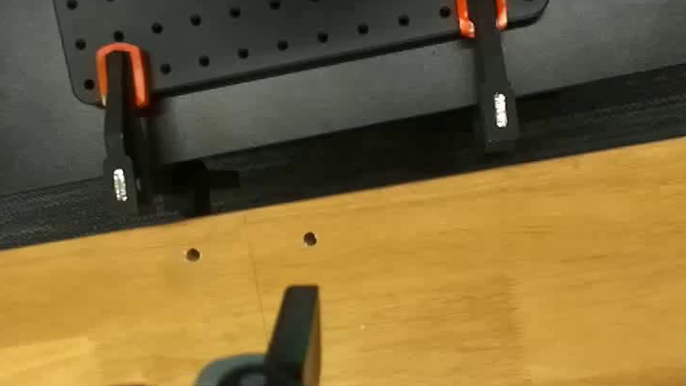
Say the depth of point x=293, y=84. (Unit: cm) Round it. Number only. 50
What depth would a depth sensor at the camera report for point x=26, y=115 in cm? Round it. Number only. 54
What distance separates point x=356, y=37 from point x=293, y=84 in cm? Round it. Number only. 6
